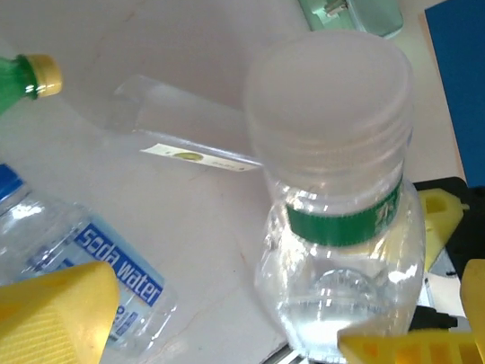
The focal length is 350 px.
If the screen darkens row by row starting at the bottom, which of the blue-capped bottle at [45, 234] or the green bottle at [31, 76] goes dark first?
the blue-capped bottle
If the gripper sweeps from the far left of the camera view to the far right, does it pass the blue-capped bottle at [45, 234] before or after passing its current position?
before
